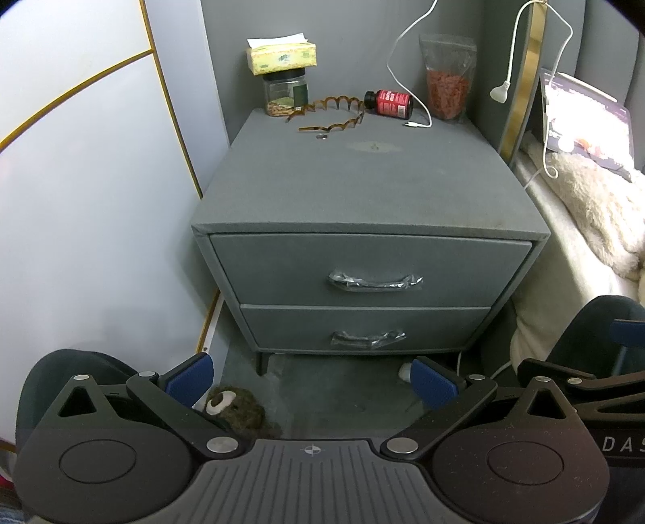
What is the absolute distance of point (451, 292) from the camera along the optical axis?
1.816ft

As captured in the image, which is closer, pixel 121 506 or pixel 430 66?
pixel 121 506

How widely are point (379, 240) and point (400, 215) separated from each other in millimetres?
57

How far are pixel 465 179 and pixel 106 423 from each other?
2.027ft

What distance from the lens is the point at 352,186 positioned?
0.489 meters

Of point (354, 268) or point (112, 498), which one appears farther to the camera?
point (354, 268)

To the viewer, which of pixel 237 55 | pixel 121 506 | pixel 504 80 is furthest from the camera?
pixel 237 55

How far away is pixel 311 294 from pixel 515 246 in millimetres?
415

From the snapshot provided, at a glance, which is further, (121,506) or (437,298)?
(437,298)

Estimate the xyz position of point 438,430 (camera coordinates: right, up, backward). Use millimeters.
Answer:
(34, -35, -61)

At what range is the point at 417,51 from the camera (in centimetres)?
53.4

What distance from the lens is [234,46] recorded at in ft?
1.919

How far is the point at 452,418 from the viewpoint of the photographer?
65 millimetres

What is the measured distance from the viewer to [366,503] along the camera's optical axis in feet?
0.134

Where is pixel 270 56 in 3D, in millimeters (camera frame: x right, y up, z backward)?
(-77, 587, -564)

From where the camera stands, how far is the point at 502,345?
0.635 metres

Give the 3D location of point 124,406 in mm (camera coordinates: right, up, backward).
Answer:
(-57, -38, -77)

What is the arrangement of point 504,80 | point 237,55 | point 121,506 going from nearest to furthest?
1. point 121,506
2. point 504,80
3. point 237,55

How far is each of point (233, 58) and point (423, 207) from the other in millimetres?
667

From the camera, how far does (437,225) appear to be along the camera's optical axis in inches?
16.69

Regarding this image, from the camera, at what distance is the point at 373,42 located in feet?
1.755

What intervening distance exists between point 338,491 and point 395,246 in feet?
1.560
